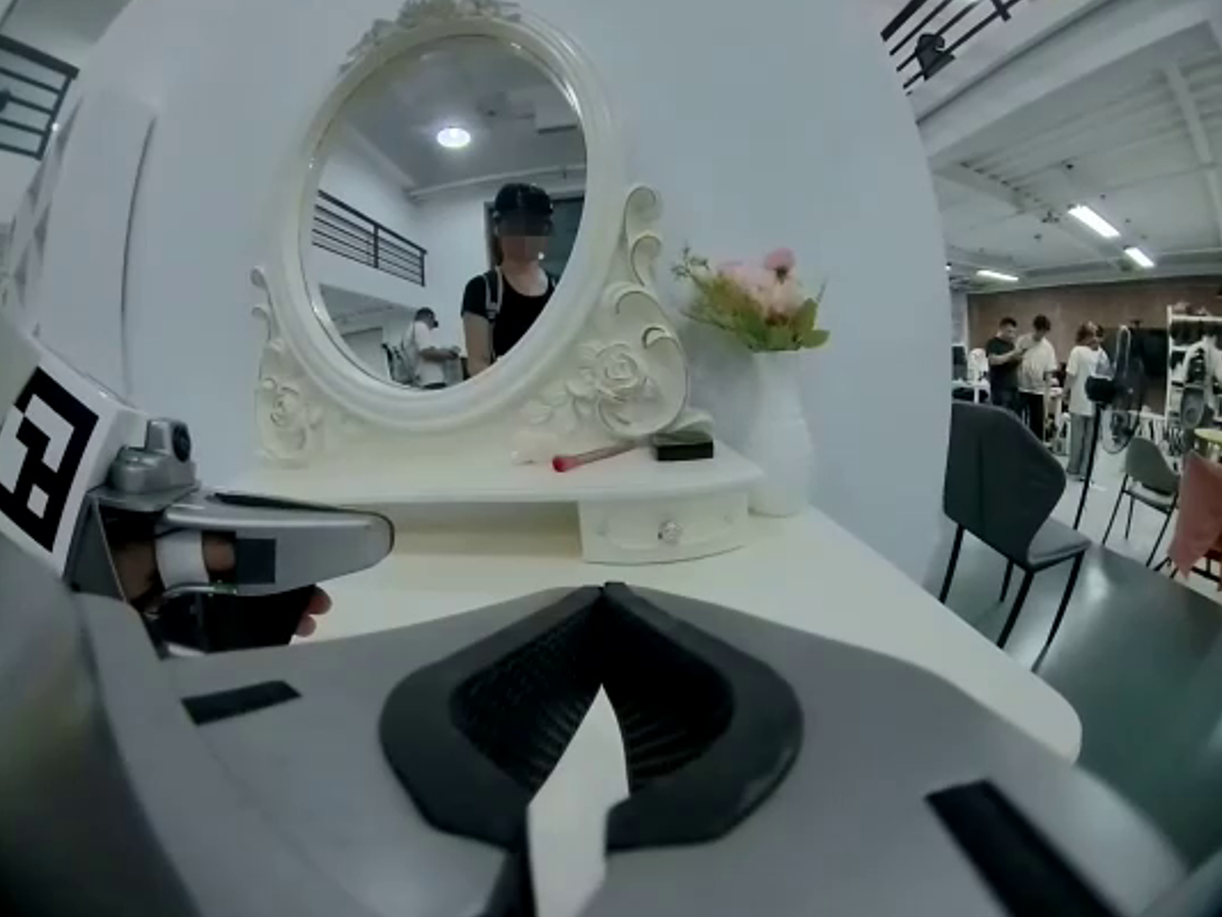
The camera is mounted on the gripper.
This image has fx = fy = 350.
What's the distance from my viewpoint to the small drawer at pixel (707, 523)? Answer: I'd estimate 320 millimeters.
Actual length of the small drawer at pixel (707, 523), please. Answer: Roughly 167 millimeters.
